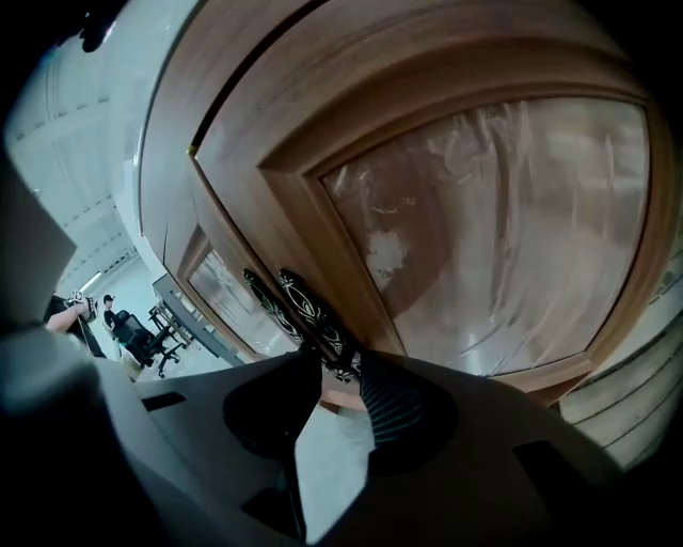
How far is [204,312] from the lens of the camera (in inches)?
8.91

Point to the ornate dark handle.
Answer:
(318, 319)

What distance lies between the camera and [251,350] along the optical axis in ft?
0.866
